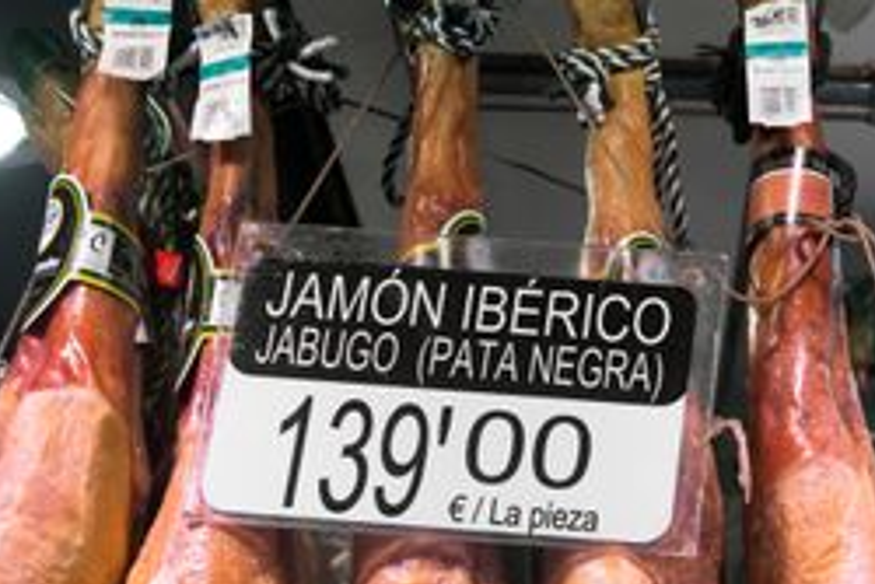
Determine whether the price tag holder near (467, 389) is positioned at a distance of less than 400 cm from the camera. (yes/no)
Yes
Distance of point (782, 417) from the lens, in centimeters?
209 cm
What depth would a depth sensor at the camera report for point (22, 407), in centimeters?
201 cm
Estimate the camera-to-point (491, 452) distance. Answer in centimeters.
199 cm
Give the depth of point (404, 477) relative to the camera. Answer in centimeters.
197 cm
